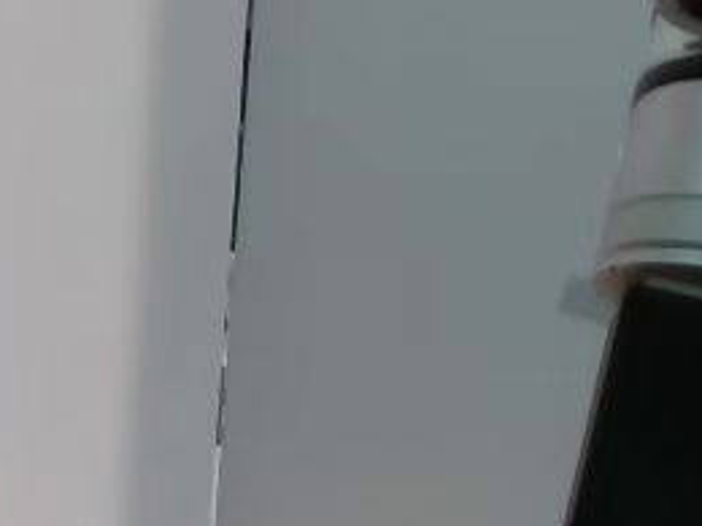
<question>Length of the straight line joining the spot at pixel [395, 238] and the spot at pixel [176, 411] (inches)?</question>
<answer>Best guess: 6.0 in.</answer>
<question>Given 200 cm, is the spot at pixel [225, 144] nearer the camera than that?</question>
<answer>Yes</answer>
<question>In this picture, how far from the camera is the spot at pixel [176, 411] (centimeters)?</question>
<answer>That's 88.8 cm.</answer>
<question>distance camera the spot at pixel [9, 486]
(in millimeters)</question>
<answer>Somewhere near 734 mm.</answer>
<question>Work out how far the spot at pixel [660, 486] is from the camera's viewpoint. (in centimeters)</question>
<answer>Roughly 35.3 cm.</answer>
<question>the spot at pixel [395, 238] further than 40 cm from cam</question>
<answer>Yes</answer>
